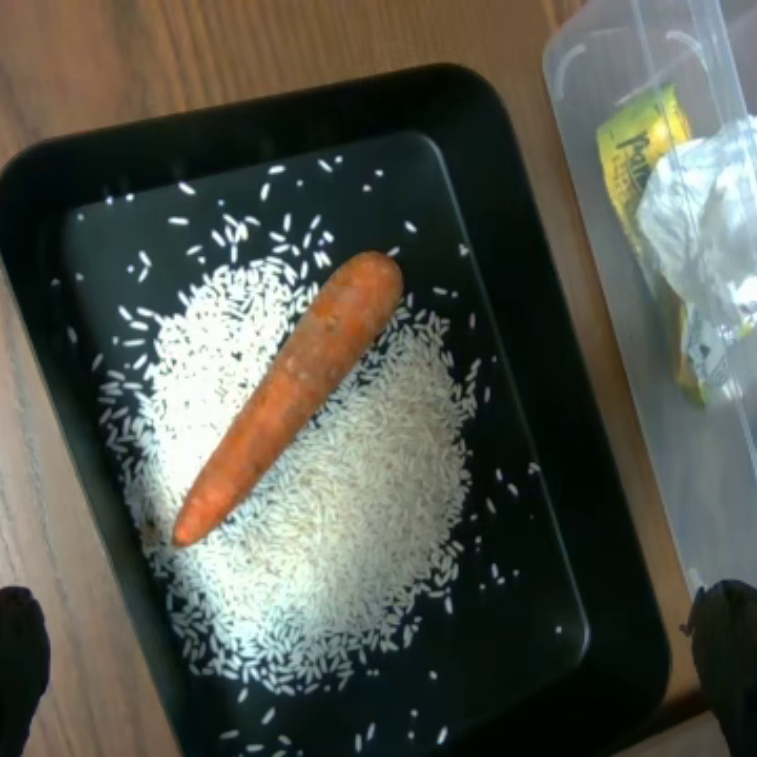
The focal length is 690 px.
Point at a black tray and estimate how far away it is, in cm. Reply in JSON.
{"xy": [535, 680], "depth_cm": 30.0}
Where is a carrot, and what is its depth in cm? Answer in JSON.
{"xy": [348, 316], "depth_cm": 25.0}
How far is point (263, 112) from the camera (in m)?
0.24
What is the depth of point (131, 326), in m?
0.25
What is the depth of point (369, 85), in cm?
25.0
